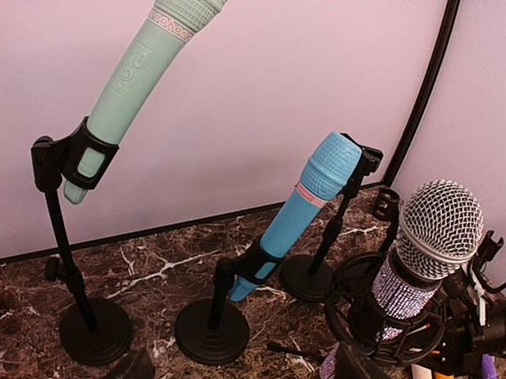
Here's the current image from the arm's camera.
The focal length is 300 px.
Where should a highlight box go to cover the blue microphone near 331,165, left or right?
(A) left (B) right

B

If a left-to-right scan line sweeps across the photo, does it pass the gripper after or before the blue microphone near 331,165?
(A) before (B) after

A

